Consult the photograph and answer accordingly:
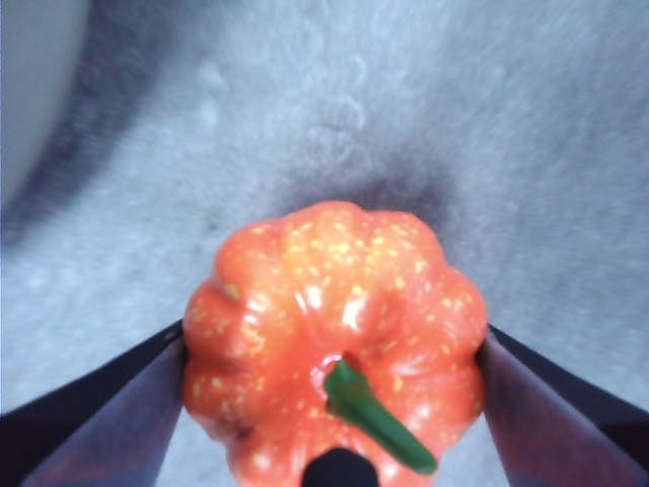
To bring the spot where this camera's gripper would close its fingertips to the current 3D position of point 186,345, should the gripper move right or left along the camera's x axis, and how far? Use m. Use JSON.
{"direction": "left", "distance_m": 0.035}

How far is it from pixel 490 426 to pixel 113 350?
0.133 m

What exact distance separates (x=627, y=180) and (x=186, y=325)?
0.154 m

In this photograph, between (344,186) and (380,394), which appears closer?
(380,394)

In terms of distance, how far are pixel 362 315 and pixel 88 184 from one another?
0.413 feet

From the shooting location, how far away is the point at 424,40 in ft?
0.543

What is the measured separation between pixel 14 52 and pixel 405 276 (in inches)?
4.48

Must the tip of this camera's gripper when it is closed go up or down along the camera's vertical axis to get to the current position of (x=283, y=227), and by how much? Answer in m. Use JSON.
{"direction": "up", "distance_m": 0.029}

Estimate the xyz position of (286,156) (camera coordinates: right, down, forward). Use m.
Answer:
(-0.017, -0.031, 0.168)

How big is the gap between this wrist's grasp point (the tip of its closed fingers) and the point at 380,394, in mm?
36

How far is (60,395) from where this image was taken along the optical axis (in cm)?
8.5

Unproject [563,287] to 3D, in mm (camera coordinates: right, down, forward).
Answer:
(81, 16, 162)

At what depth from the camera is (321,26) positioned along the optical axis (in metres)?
0.167

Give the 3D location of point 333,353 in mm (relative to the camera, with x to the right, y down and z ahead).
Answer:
(0, 25, 101)

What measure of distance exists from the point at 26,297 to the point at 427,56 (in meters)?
0.173

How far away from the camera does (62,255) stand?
0.171 meters

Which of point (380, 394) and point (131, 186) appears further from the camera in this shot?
point (131, 186)

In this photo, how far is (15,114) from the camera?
0.411 ft

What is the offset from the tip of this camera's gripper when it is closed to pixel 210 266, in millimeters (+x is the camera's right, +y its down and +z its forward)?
(-45, -17, 35)

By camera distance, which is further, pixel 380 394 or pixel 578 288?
pixel 578 288

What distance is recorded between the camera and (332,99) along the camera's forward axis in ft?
0.549

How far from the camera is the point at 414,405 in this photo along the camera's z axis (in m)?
0.100

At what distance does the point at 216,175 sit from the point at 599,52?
0.472 ft

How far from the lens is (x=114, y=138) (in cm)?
17.0

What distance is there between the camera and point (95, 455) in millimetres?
90
